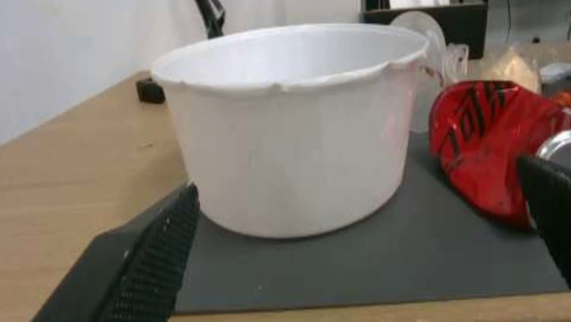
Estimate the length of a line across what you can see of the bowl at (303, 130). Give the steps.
True size ≈ 18.1 cm
Edge pixels: (179, 143), (409, 120)
Size in pixels = sqrt((409 - 179)^2 + (143 - 120)^2) = 231 px
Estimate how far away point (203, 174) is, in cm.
28.9
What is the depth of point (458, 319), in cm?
22.4
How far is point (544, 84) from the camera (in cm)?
54.5
